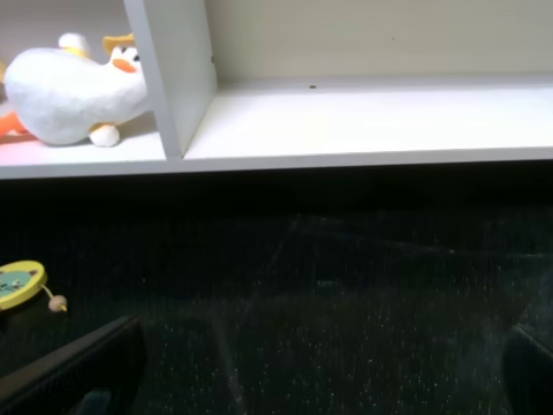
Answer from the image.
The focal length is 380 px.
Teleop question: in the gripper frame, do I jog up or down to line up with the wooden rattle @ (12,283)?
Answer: Down.
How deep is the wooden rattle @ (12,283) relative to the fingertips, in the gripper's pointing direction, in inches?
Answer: About 6.1 inches.
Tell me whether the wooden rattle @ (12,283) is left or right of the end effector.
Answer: Left.
